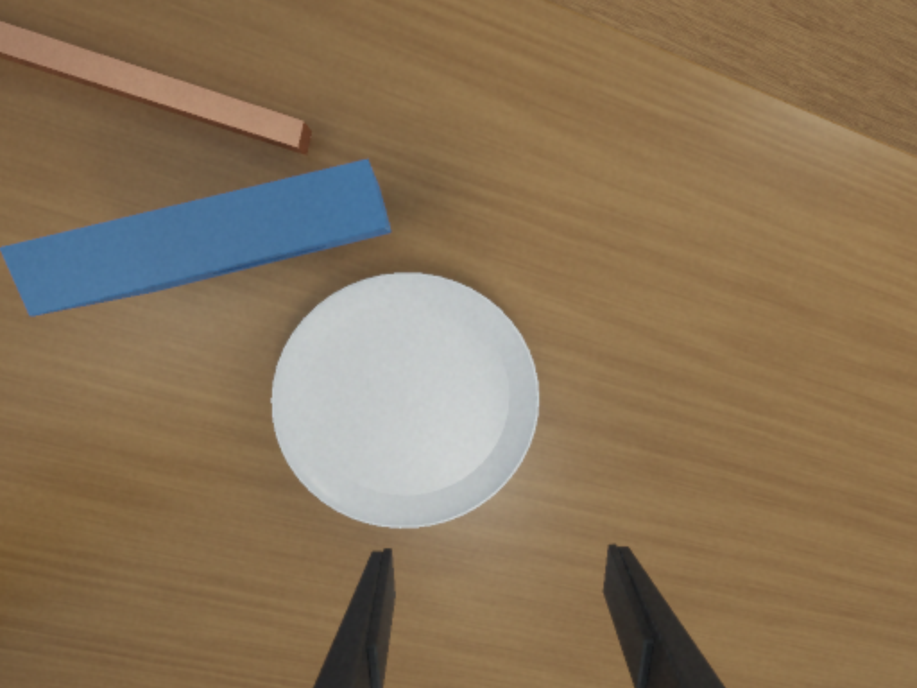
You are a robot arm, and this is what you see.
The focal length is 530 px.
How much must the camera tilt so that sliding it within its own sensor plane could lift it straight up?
~78 deg

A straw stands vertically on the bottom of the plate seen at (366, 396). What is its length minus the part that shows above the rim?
~11mm

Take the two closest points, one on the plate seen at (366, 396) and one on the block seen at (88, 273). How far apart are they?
~19mm

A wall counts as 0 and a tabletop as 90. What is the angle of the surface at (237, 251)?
~90 deg

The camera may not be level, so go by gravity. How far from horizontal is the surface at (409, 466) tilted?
~0 deg

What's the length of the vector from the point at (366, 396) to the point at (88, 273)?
~138mm

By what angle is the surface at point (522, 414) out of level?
~38 deg

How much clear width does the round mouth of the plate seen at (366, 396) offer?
~135mm

